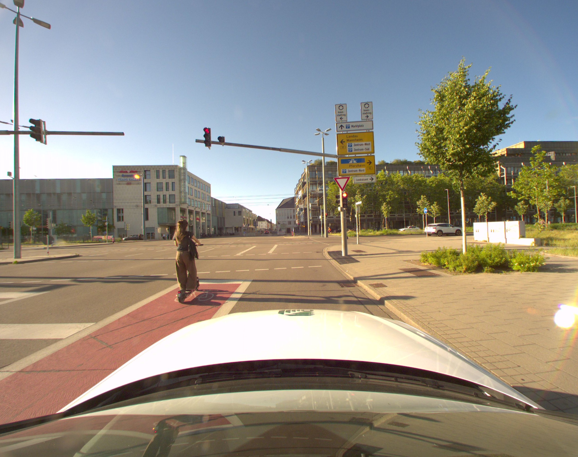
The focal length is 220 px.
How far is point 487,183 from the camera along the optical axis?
61552 mm

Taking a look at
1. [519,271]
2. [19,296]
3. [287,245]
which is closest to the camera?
[19,296]

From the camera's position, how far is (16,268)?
29.8ft

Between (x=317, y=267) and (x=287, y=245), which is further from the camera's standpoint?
(x=287, y=245)

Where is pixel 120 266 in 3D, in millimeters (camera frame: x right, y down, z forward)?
(-7441, 1670, 9311)

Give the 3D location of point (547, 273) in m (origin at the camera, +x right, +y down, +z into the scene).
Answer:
(6.48, 1.15, 5.50)

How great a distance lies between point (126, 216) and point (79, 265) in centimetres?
6276

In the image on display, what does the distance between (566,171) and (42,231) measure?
465 ft

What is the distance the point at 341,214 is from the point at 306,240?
45.1m

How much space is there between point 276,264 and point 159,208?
64424 millimetres

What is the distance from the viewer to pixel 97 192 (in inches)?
2366

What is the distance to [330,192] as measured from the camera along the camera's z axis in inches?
2246

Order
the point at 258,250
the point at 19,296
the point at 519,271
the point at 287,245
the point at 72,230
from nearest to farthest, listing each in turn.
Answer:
the point at 19,296 < the point at 519,271 < the point at 258,250 < the point at 287,245 < the point at 72,230

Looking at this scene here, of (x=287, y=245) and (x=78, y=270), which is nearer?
(x=78, y=270)

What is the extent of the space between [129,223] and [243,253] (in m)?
63.6

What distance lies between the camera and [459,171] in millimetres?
7290

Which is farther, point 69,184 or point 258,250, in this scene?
point 69,184

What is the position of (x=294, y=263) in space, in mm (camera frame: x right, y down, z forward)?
(66, 1534, 9351)

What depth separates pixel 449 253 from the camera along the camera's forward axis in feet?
22.2

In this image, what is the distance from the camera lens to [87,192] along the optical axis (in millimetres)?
60041

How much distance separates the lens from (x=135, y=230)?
60534mm

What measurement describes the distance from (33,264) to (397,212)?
73.5 m

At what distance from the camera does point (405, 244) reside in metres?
15.8
